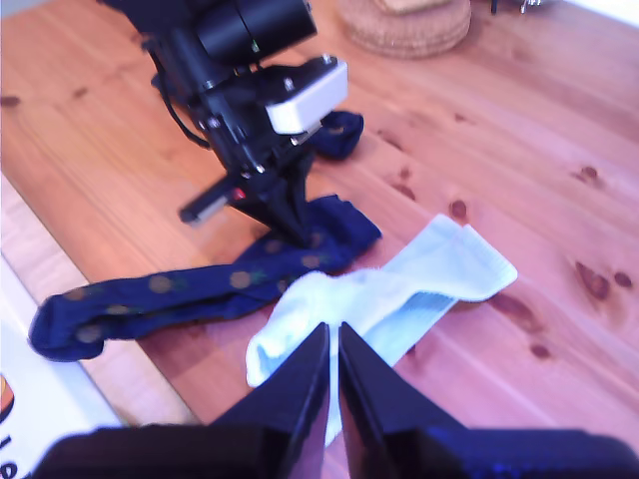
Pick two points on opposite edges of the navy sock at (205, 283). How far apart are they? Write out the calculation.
Physical size ≈ 27.3 cm
Edge pixels: (33, 347), (372, 223)
Size in the image = √((372 - 33)² + (347 - 223)²) = 361 px
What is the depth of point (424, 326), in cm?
36.5
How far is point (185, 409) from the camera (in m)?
0.334
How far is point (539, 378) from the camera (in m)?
0.343
